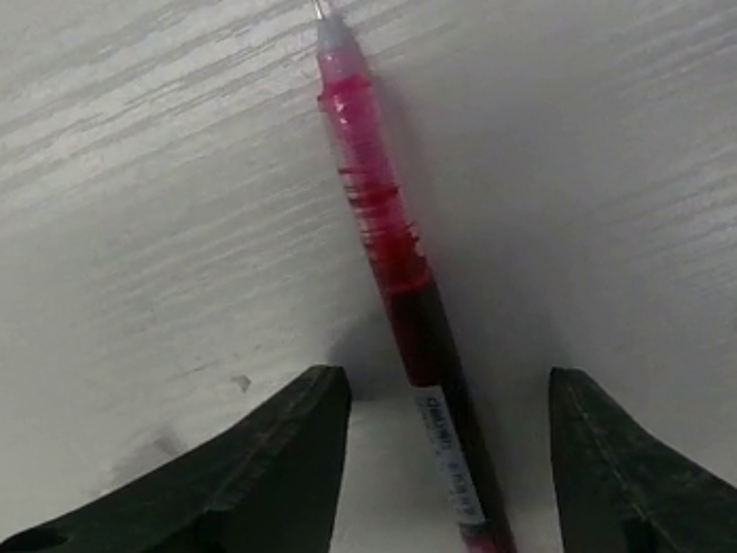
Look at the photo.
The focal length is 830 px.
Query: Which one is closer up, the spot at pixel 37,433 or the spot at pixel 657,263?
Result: For the spot at pixel 37,433 versus the spot at pixel 657,263, closer to the camera is the spot at pixel 657,263.
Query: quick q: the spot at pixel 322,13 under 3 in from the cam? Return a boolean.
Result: False
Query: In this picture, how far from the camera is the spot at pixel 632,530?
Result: The spot at pixel 632,530 is at a depth of 3.0 in.
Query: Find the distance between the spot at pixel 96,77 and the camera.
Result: Seen from the camera, the spot at pixel 96,77 lies at a depth of 5.4 in.
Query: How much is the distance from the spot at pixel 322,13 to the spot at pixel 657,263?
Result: Straight-line distance, the spot at pixel 322,13 to the spot at pixel 657,263: 2.6 in.
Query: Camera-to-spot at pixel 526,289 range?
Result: The range from the camera to the spot at pixel 526,289 is 5.5 in.
